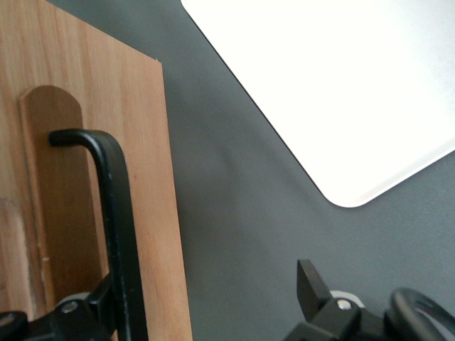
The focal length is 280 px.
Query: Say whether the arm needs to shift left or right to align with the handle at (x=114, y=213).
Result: left
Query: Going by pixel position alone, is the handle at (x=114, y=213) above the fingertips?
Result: yes
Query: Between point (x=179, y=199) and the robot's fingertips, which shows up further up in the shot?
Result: point (x=179, y=199)
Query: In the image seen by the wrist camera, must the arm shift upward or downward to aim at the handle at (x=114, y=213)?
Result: up
